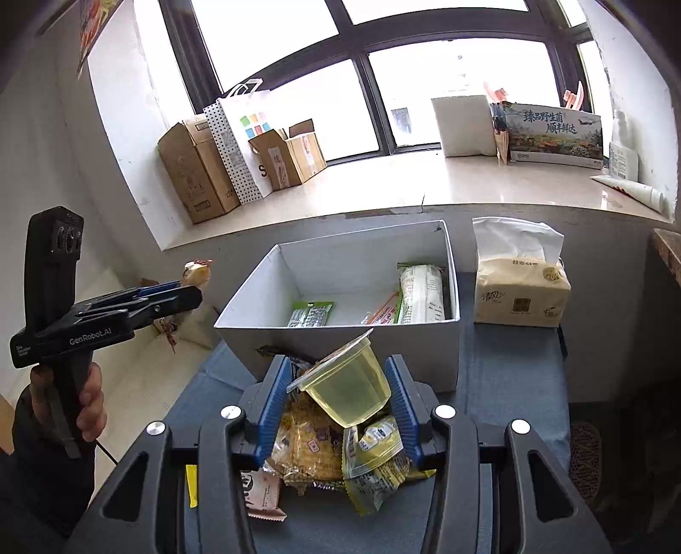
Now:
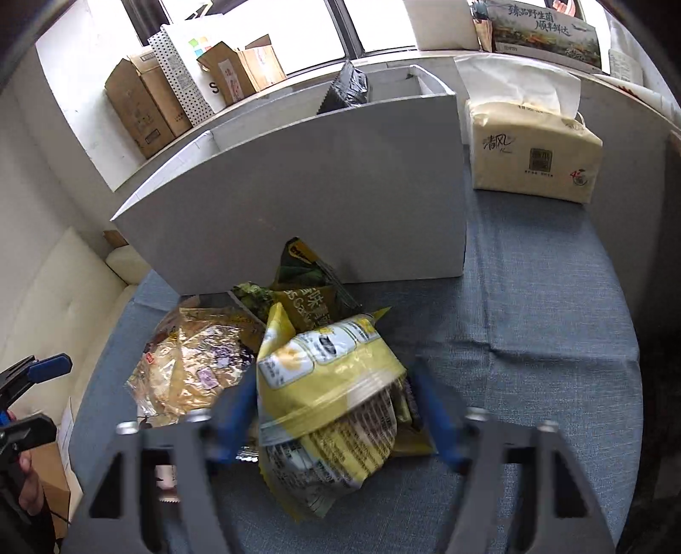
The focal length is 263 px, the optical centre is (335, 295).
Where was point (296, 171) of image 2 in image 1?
[372, 343]
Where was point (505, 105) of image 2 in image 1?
[503, 261]
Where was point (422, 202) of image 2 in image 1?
[435, 361]
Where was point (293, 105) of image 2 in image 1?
[350, 241]
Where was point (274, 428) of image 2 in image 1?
[363, 467]
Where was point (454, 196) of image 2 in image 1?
[452, 359]
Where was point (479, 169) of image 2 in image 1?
[478, 310]
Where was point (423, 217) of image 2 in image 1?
[435, 367]
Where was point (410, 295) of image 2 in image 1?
hidden
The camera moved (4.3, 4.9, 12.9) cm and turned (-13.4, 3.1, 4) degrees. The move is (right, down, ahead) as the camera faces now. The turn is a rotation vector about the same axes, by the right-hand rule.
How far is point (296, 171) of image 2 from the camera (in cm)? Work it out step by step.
Match in image 1: (372, 343)
Lens distortion: too large to triangulate
Estimated depth ~ 12.4 cm
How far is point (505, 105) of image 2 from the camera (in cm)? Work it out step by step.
Match in image 1: (503, 261)
Lens distortion: too large to triangulate
Estimated depth ~ 15.5 cm
